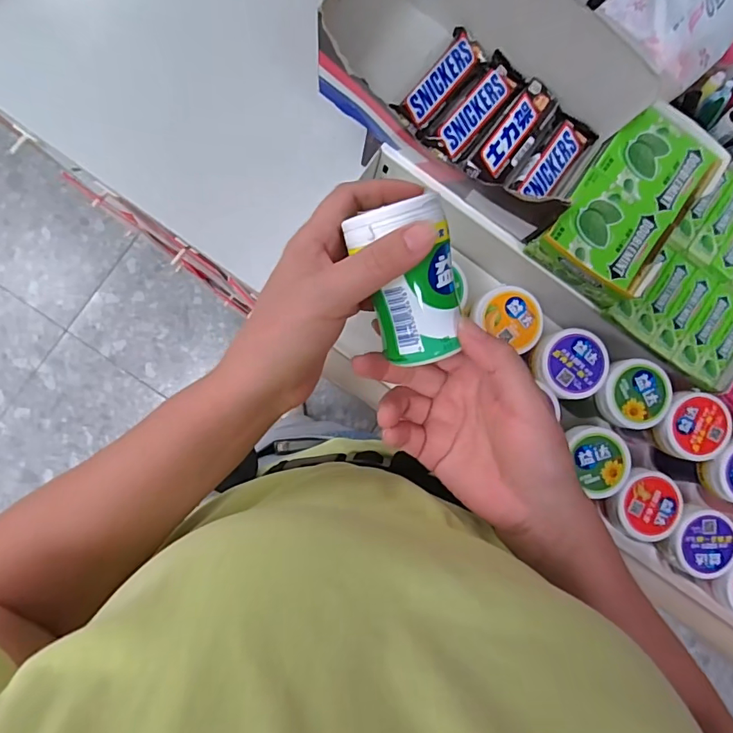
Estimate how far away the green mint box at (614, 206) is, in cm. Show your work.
Opposite edges: (695, 123), (570, 286)
True size ~ 15.6 cm
Apparent size = sqrt((695 - 570)**2 + (286 - 123)**2) = 205 px
Focal length ~ 470 px
Depth = focal length * true size / apparent size = 470 * 15.6 / 205 = 35.8 cm
